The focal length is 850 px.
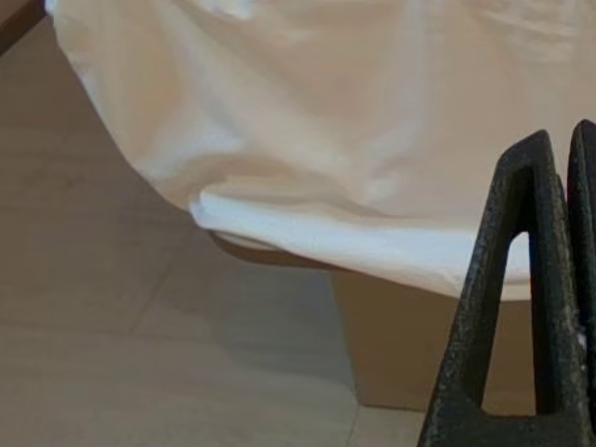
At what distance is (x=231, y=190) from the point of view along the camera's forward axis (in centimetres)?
70.5

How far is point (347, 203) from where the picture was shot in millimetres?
671

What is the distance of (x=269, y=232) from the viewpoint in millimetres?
688

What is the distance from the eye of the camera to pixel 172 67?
2.203 ft

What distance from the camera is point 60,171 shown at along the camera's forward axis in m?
1.38

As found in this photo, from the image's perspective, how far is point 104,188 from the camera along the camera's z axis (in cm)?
132.5

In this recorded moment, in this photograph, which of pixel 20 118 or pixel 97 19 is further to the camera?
pixel 20 118

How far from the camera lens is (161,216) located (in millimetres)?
1253

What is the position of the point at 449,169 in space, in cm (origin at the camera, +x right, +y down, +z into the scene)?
(11.2, -3.9, 62.0)

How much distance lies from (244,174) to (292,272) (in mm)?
439

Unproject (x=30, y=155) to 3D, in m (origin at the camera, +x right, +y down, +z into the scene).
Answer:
(-0.394, -0.106, 1.424)

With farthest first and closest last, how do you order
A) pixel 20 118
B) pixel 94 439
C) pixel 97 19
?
pixel 20 118
pixel 94 439
pixel 97 19

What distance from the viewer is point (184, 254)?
1.19 m

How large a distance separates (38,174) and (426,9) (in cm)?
94.6

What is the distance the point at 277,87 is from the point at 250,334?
479 millimetres

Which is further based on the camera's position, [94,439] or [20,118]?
[20,118]

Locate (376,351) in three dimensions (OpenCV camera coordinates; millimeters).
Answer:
(82, 129, 876)

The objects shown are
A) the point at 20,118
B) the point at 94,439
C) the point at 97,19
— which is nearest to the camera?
the point at 97,19

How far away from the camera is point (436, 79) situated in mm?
584

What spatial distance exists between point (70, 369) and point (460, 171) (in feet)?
2.06

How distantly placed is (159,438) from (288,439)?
0.463 ft

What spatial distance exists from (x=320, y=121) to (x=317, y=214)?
7.8 cm
